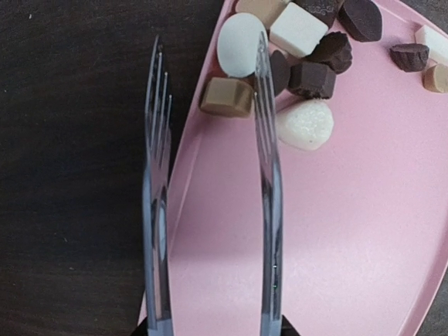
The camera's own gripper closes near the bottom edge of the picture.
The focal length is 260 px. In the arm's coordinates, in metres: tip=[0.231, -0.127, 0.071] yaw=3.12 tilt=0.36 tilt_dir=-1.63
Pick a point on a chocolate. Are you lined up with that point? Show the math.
Chocolate: at (333, 50)
Going straight down, the gripper lands at: (213, 272)
Offset right in the picture ≈ 0.065 m
Offset up in the picture ≈ 0.129 m
Picture right, in the arm's axes = (cos(yaw), sin(yaw)) = (cos(3.12), sin(3.12)) = (-1.000, 0.022)
Picture up, in the arm's axes = (-sin(yaw), cos(yaw)) = (-0.022, -1.000)
Move = offset right · picture right + offset up · picture up = 0.065 · (-1.000, 0.022) + 0.129 · (-0.022, -1.000) = (-0.068, -0.128) m
Goal = tip + move = (0.231, -0.127) + (-0.068, -0.128) = (0.163, -0.255) m
Length of the move = √((-0.068)² + (-0.128)²) = 0.145 m
Lined up (within 0.02 m)? 0.145 ≥ 0.02, so no
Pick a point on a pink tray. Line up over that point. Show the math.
Pink tray: at (369, 231)
Going straight down, the gripper lands at: (213, 272)
Offset right in the picture ≈ 0.106 m
Offset up in the picture ≈ 0.023 m
Picture right, in the arm's axes = (cos(yaw), sin(yaw)) = (cos(3.12), sin(3.12)) = (-1.000, 0.022)
Picture up, in the arm's axes = (-sin(yaw), cos(yaw)) = (-0.022, -1.000)
Move = offset right · picture right + offset up · picture up = 0.106 · (-1.000, 0.022) + 0.023 · (-0.022, -1.000) = (-0.107, -0.021) m
Goal = tip + move = (0.231, -0.127) + (-0.107, -0.021) = (0.124, -0.148) m
Length of the move = √((-0.107)² + (-0.021)²) = 0.109 m
Lined up already (within 0.02 m)? 0.109 ≥ 0.02, so no
